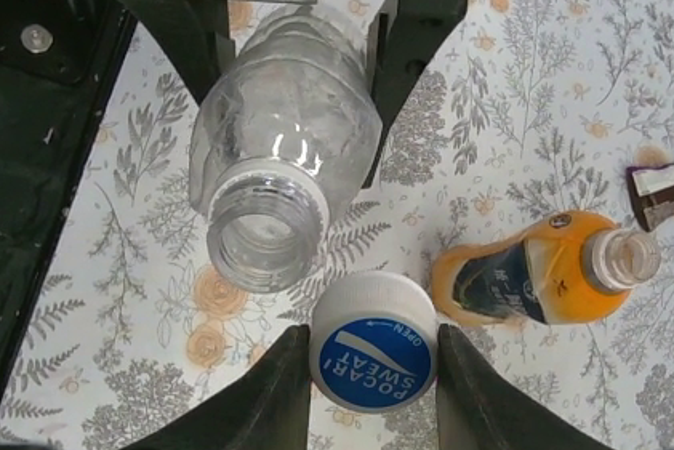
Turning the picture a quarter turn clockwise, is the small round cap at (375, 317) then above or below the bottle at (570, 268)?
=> above
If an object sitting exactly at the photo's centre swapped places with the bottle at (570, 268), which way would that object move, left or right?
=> right
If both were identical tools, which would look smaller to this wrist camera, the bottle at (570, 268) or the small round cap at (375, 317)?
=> the bottle
